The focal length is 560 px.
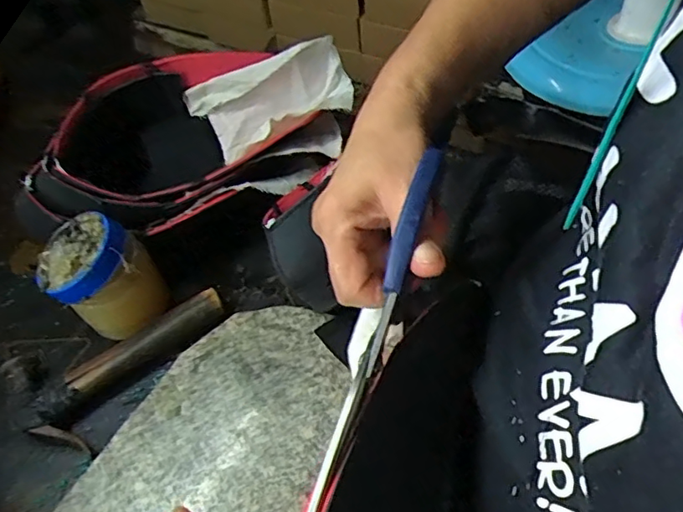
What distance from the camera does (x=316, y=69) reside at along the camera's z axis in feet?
1.876

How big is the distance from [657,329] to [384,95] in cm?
18.2

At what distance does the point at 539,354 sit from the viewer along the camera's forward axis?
255 mm

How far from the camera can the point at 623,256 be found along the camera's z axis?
0.197 metres

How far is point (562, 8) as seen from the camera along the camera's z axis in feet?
1.091

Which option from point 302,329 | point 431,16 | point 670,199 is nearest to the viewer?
point 670,199

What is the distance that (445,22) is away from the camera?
30.7cm

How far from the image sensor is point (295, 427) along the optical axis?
0.424m

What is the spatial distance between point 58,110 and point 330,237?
2.111ft

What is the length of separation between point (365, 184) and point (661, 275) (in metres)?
0.138

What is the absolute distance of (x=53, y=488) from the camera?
0.445m

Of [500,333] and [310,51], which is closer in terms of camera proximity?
[500,333]

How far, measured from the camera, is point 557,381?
0.786 ft

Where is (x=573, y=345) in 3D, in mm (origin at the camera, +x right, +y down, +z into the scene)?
(102, 39, 244)

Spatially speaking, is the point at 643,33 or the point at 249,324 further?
the point at 643,33

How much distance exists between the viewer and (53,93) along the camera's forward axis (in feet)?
2.461

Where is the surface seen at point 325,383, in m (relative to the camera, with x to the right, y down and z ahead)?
(-0.013, 0.101, 0.444)

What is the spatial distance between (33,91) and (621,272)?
780 millimetres

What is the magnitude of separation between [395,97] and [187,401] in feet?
0.966

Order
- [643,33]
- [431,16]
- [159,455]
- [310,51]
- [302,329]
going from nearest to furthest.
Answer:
[431,16] → [159,455] → [302,329] → [310,51] → [643,33]

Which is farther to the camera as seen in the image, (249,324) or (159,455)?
(249,324)

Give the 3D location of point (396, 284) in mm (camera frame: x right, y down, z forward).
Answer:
(25, 13, 253)

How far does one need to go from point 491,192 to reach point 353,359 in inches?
8.51
